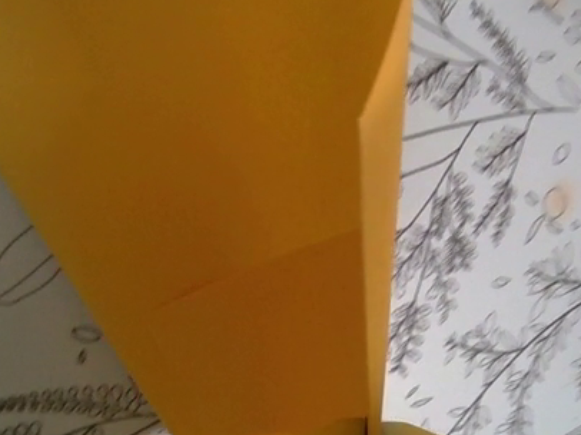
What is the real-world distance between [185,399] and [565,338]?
112mm

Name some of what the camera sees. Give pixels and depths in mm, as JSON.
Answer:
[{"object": "paper", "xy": [213, 173], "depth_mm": 104}]

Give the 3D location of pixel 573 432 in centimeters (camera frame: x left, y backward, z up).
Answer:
(-8.8, -16.0, -6.7)

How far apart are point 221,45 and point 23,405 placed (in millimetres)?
69

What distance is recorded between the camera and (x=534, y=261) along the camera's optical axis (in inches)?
5.73

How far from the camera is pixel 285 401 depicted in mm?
111

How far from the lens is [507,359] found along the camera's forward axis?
0.144m

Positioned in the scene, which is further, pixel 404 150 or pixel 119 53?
pixel 404 150

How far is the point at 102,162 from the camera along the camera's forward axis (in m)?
0.097

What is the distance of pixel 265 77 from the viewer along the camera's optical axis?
0.347 feet

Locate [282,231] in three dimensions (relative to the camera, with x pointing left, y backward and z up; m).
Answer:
(0.001, -0.109, -0.003)

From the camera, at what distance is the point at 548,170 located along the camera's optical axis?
0.475 feet

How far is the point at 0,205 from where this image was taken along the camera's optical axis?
0.092m

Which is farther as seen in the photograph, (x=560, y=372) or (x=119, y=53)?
(x=560, y=372)

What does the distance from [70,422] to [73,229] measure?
0.110 feet

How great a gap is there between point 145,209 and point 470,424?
100 mm

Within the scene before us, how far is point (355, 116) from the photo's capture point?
4.42 inches

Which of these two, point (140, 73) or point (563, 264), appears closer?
point (140, 73)
